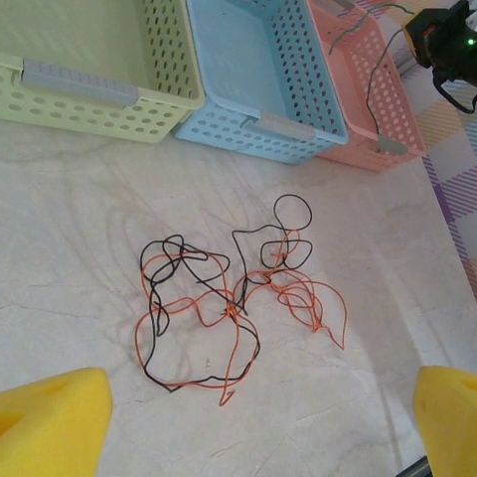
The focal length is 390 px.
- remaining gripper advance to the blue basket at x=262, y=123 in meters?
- approx. 0.341 m
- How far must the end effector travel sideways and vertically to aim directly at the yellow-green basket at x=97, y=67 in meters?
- 0.161 m left, 0.058 m up
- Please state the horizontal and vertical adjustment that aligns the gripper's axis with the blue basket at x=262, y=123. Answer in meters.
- 0.004 m right, 0.004 m up
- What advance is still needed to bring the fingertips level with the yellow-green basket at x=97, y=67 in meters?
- approx. 0.358 m
